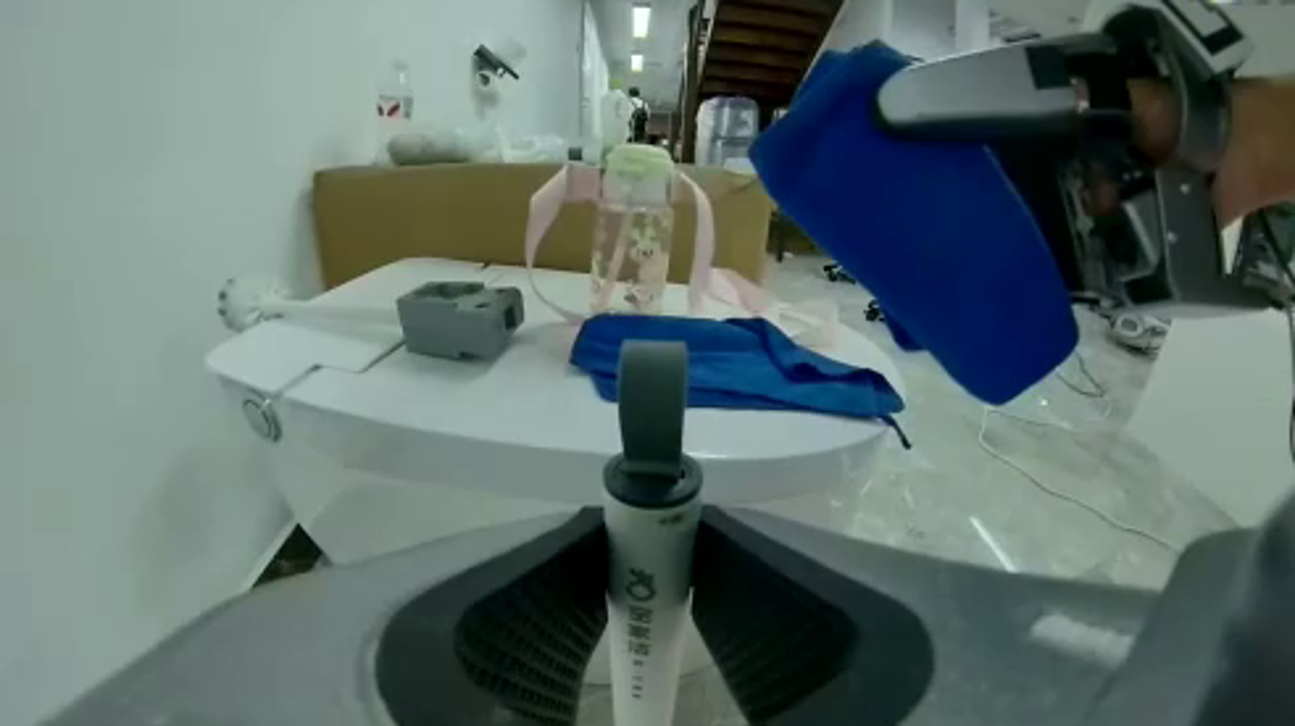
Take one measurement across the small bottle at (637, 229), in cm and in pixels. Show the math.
Actual span ≈ 7.5 cm
Edges: (596, 226), (672, 232)
Span in the image = √((672 - 596)² + (232 - 226)²) = 76 px
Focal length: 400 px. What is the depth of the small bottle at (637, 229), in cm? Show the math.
Distance from the camera = focal length × actual span / span in the image = 400 × 7.5 / 76 = 39.5 cm
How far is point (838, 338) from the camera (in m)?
0.44
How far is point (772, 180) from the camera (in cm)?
16.3
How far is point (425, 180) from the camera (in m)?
0.58
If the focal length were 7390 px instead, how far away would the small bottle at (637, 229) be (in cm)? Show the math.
Distance from the camera = focal length × actual span / span in the image = 7390 × 7.5 / 76 = 729.3 cm
